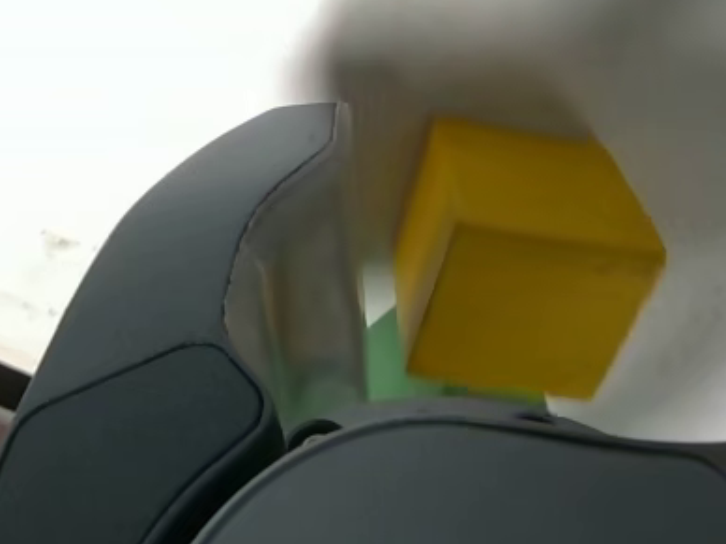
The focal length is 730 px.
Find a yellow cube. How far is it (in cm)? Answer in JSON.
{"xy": [526, 258], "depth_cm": 13.0}
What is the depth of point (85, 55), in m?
0.151
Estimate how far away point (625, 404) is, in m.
0.211
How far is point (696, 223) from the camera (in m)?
0.175
